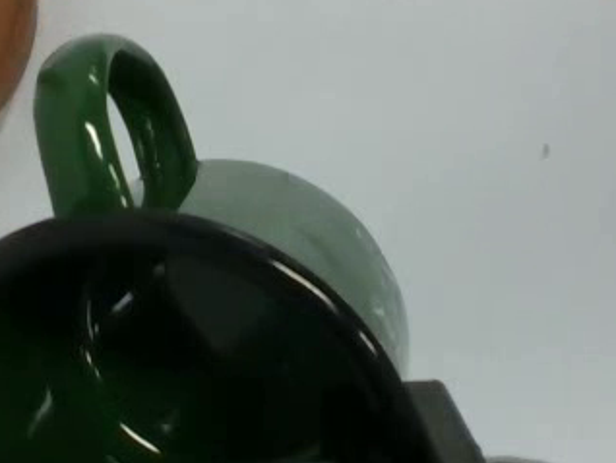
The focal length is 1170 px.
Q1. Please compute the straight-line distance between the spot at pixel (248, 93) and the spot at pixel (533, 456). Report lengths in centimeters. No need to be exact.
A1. 14cm

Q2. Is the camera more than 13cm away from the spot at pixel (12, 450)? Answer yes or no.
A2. yes

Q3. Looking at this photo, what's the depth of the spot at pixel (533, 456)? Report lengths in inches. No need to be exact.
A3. 14in

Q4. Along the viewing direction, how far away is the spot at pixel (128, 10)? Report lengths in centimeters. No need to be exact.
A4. 40cm

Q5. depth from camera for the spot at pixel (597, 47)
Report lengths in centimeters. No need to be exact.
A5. 39cm

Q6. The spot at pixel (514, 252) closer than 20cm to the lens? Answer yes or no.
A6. no

